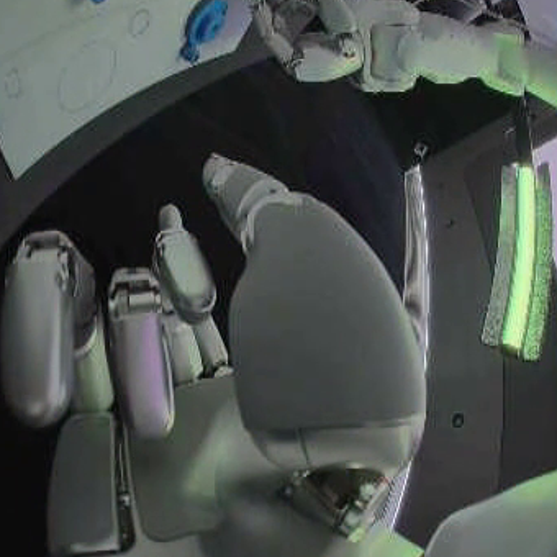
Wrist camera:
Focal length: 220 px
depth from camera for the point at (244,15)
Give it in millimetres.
241 mm
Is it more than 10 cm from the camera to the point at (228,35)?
Yes
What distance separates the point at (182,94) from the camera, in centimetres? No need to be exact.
32 cm
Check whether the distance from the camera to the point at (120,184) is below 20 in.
Yes
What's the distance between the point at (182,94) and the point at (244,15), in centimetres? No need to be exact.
16 cm
